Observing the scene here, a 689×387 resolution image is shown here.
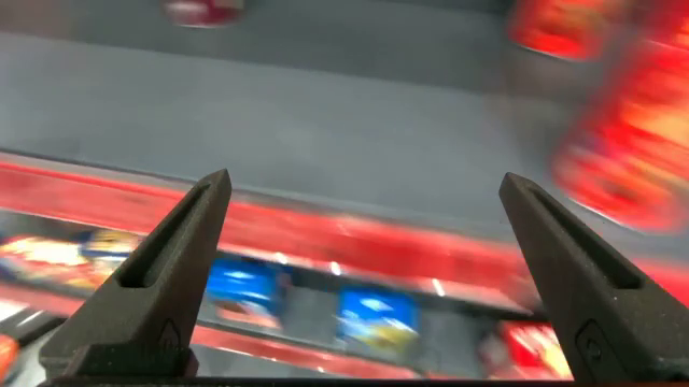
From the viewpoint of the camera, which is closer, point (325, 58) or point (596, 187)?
point (596, 187)

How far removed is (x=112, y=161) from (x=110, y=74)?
11.0 cm

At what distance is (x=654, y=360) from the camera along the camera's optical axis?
0.201 feet

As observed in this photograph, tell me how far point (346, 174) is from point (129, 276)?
0.197 metres

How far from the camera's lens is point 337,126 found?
29.4cm

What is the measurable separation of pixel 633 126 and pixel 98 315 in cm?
26.3

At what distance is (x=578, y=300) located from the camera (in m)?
0.082

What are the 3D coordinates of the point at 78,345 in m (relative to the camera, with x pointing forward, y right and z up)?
(0.061, -0.046, -0.027)

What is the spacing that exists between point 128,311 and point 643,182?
0.909 ft

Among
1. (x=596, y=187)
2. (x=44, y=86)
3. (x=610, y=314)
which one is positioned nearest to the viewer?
(x=610, y=314)

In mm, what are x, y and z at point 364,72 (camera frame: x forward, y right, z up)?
(336, 21, 113)

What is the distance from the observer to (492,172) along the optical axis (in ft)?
0.884

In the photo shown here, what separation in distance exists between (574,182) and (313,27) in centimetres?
28.7

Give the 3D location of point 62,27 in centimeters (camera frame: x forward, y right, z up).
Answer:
(36.4, -28.9, 16.9)

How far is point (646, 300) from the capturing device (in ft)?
0.236

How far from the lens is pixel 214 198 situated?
0.345ft

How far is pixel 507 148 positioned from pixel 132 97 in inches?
12.59

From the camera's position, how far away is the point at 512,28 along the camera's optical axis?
0.388 meters

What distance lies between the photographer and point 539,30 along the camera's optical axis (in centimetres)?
36.6

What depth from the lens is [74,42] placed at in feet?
1.146

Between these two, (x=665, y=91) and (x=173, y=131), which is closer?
(x=665, y=91)

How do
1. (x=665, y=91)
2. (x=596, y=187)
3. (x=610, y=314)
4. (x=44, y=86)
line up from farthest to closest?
(x=44, y=86) > (x=596, y=187) > (x=665, y=91) > (x=610, y=314)
